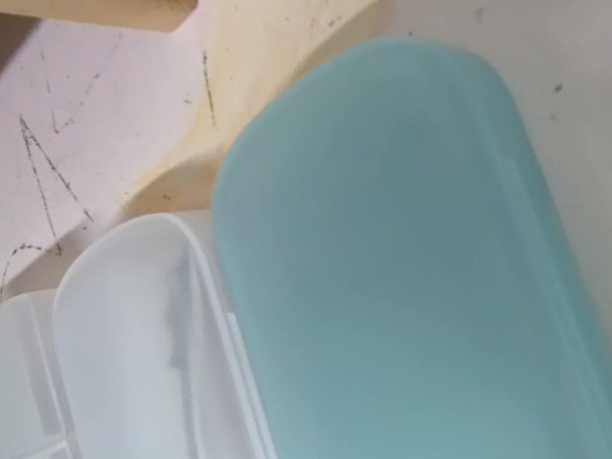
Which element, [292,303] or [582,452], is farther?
[292,303]

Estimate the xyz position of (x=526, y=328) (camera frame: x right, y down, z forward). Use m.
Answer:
(0.037, 0.015, 0.103)

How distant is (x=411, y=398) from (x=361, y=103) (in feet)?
0.174

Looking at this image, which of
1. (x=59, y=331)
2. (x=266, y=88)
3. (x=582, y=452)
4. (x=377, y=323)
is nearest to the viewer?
(x=582, y=452)

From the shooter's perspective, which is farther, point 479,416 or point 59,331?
point 59,331

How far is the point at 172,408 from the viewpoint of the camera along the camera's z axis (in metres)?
0.163

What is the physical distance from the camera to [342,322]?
0.427ft

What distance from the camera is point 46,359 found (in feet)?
0.670

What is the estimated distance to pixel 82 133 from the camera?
0.726 ft

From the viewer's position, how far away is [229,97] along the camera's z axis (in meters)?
0.171

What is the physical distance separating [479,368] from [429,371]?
0.41 inches

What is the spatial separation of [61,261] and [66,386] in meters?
0.055

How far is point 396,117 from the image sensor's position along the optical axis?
0.383 ft

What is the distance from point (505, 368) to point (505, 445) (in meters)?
0.013

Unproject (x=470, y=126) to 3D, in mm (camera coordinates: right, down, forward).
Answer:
(29, -17, 107)

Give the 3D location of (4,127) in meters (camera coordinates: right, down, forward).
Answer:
(-0.110, -0.036, 0.258)

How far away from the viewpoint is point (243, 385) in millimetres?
152

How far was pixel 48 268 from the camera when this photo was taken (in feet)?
0.808

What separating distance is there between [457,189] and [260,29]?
0.075m

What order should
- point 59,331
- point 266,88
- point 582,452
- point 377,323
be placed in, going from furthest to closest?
1. point 59,331
2. point 266,88
3. point 377,323
4. point 582,452

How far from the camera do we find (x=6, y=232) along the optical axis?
26.5cm

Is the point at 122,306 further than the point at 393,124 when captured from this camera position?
Yes

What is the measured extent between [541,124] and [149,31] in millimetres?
122
